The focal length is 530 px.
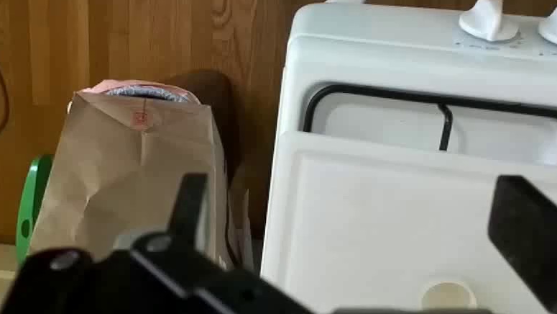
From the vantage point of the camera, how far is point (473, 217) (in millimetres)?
442

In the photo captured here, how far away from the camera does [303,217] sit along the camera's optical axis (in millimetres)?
454

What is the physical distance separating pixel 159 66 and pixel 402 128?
1111 millimetres

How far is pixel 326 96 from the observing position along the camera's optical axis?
45.9 cm

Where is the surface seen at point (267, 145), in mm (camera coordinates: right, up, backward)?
(-32, 32, -1480)

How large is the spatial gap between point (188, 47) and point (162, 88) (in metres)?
0.51

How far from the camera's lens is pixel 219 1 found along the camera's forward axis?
1.39 m

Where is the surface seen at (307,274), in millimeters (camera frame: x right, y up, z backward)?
(24, -102, -465)

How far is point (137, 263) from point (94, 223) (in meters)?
0.52

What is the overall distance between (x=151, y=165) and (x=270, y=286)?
0.64 meters

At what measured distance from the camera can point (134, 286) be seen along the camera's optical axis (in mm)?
111

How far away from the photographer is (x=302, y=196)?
1.475ft

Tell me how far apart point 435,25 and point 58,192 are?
17.86 inches

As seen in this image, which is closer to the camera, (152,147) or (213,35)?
(152,147)

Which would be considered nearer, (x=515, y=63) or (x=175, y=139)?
(x=515, y=63)

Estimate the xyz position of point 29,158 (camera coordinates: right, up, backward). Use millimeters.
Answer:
(-769, -4, -1589)

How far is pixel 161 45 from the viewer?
143.8 centimetres

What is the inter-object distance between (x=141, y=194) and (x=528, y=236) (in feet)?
1.89

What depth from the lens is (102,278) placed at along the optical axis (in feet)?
0.36

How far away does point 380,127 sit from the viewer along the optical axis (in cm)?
46.4

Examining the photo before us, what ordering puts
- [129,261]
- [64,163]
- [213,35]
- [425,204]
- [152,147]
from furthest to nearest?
1. [213,35]
2. [152,147]
3. [64,163]
4. [425,204]
5. [129,261]

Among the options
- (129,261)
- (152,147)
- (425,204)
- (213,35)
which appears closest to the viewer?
(129,261)
